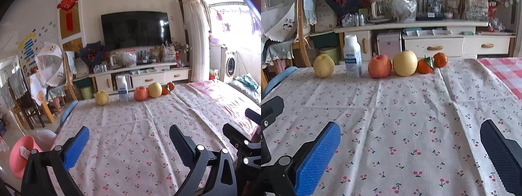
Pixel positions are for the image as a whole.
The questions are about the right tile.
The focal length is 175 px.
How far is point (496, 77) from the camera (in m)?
0.506
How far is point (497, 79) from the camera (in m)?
0.498
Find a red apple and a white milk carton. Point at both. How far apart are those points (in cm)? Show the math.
Red apple: at (379, 66), depth ≈ 51.4 cm
White milk carton: at (352, 56), depth ≈ 51.8 cm
Offset across the image ≈ 9.2 cm
Depth offset = 51.8 − 51.4 = 0.4 cm
Straight-line distance = √(offset across the image² + depth offset²) = √(9.2² + 0.4²) = 9.2 cm
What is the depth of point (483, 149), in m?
0.269
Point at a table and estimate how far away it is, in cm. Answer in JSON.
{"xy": [410, 170], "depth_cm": 24.6}
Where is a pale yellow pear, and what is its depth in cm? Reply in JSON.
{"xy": [324, 66], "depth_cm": 53.4}
